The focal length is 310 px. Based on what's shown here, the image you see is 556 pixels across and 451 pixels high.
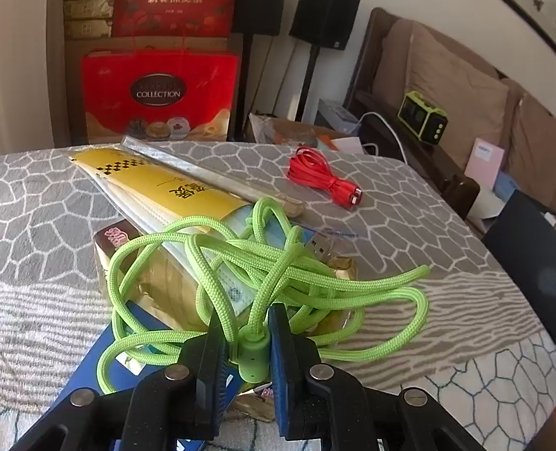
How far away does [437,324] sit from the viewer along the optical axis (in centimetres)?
21.1

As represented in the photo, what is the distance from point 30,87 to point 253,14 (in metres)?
0.567

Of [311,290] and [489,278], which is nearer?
[311,290]

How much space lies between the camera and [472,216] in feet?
2.508

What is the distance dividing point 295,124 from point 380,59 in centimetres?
52.2

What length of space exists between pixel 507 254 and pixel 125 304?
453 mm

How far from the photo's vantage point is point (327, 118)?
1059mm

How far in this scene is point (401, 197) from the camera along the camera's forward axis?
0.357m

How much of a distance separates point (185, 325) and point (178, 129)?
0.601 meters

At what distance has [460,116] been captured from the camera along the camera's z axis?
2.902 ft

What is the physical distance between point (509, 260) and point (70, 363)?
48.9 cm

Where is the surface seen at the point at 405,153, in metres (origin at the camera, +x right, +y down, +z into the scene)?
(0.310, -0.173, 0.688)

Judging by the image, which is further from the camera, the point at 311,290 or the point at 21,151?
the point at 21,151

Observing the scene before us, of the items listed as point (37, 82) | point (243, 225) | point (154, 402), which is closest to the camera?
point (154, 402)

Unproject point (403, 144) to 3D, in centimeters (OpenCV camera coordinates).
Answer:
(31.2, -20.1, 70.2)

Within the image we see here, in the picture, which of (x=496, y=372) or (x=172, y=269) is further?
(x=496, y=372)

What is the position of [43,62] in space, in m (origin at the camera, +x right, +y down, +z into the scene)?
(-0.392, -0.290, 0.360)

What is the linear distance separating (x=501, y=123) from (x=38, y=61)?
1450 millimetres

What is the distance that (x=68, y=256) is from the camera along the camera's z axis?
183 mm

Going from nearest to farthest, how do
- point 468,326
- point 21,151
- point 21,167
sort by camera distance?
point 468,326 → point 21,167 → point 21,151

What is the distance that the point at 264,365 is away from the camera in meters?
0.107

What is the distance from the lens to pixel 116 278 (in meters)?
0.127

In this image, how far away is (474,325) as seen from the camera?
0.712ft
